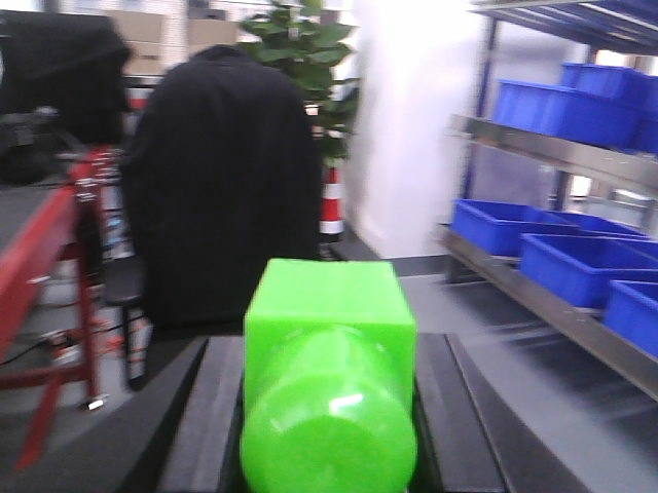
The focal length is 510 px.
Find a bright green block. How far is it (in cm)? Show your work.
Location: (329, 298)
Endpoints: (244, 375), (414, 375)
Apparent size = 414 - 244 = 170 px
Actual size ~ 2.9 cm
Distance from the camera = focal length * actual size / apparent size = 510 * 2.9 / 170 = 8.7 cm
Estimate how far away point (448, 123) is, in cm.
252.2
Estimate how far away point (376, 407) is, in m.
0.074
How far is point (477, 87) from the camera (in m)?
2.439
